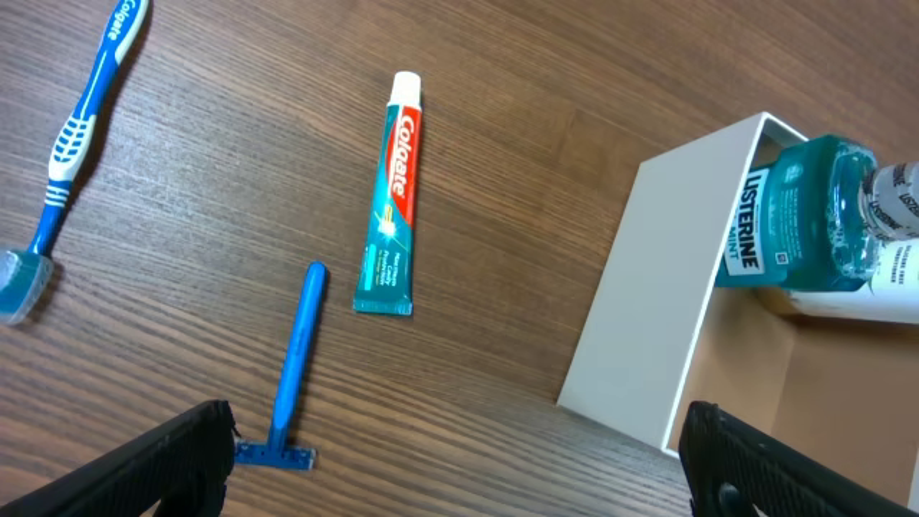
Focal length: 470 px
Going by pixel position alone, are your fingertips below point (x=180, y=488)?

no

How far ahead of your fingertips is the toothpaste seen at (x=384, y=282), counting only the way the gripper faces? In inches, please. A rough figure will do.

7 inches

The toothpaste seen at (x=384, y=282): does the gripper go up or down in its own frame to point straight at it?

down

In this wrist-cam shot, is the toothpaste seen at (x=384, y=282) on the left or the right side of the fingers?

left

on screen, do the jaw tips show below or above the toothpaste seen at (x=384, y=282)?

below

